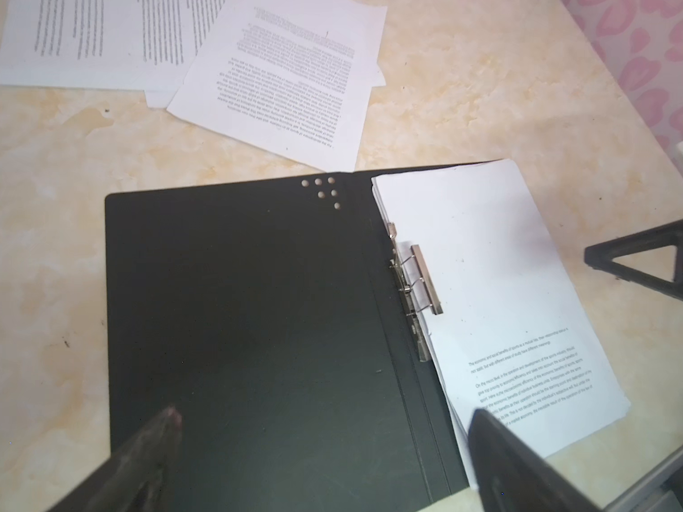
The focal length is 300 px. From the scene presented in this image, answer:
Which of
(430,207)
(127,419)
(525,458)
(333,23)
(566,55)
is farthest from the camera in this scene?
(566,55)

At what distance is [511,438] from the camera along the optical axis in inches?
3.16

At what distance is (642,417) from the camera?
1.158ft

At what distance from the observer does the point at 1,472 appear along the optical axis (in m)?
0.188

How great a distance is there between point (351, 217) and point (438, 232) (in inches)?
4.08

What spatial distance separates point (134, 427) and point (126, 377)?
0.035m

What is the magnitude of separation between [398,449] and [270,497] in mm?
112

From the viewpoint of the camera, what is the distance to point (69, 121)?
27.5cm

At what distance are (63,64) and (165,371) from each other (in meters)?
0.312

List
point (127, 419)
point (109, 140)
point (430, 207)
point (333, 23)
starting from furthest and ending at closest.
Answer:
point (333, 23)
point (430, 207)
point (109, 140)
point (127, 419)

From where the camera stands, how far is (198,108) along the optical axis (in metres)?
0.319

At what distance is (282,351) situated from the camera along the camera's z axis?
0.862 feet

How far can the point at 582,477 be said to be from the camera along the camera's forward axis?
1.014 feet

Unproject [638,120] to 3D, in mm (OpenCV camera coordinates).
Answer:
(518, -223, 560)

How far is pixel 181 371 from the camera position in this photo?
0.235 m

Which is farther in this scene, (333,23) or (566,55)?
(566,55)

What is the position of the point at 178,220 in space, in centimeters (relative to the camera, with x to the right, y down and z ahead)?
(-15.2, -3.1, 27.2)

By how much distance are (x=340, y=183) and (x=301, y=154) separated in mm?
53

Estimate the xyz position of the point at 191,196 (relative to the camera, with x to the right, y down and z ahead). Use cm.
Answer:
(-14.6, -5.4, 28.3)

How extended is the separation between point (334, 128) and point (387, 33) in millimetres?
203

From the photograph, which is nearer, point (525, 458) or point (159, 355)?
point (525, 458)

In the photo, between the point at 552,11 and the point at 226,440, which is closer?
the point at 226,440

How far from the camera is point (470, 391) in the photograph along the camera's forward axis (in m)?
0.301
